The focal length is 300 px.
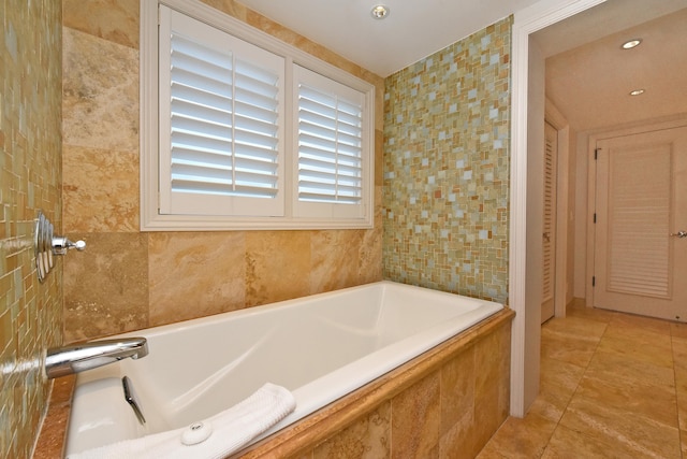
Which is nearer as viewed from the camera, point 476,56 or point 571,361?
point 476,56

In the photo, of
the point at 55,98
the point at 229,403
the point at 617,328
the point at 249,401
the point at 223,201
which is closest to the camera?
the point at 249,401

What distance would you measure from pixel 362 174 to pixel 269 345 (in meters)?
1.30

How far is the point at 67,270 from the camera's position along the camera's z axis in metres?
1.11

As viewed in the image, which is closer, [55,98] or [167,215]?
[55,98]

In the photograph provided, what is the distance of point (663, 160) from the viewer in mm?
3064

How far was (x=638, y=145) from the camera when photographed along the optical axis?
3.22 metres

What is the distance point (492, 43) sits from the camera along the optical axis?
1671 mm

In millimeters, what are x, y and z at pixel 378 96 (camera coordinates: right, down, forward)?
(266, -1015, 2260)

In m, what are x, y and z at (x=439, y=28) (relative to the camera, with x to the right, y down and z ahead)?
(0.55, -1.16, 1.71)

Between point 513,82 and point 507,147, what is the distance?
0.34 metres

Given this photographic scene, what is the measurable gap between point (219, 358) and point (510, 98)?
6.34ft

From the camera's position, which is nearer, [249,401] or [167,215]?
[249,401]

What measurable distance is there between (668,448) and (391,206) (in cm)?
184

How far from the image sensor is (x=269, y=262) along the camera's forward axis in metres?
1.65

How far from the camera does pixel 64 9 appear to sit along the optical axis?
1082mm

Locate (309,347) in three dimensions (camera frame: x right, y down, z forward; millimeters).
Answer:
(-178, 622, 1560)

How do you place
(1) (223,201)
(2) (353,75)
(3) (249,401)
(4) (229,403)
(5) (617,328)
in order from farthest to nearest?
(5) (617,328)
(2) (353,75)
(1) (223,201)
(4) (229,403)
(3) (249,401)

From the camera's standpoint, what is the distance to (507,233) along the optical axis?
1625mm

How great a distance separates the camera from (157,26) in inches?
49.9

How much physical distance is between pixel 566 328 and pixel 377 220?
222 centimetres

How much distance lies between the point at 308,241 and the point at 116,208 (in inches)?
37.9

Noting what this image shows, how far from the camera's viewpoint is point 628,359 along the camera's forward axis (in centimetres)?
220
